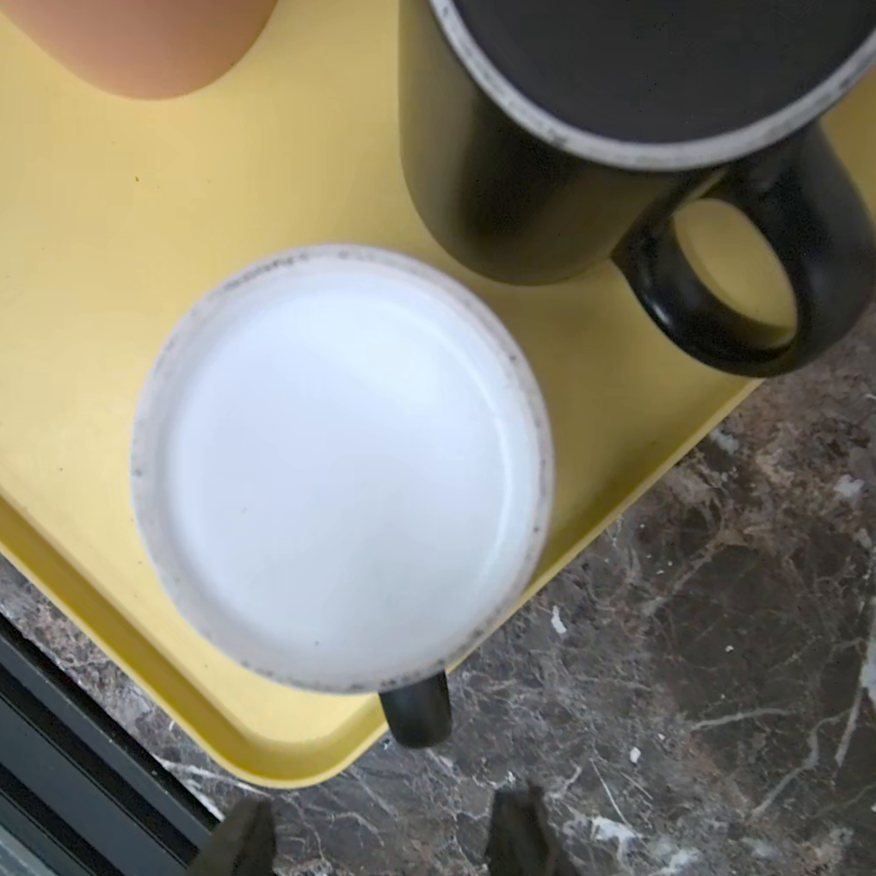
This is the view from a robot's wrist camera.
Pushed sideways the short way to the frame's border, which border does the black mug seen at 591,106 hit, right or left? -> right
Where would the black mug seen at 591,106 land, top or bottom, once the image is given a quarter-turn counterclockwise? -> top
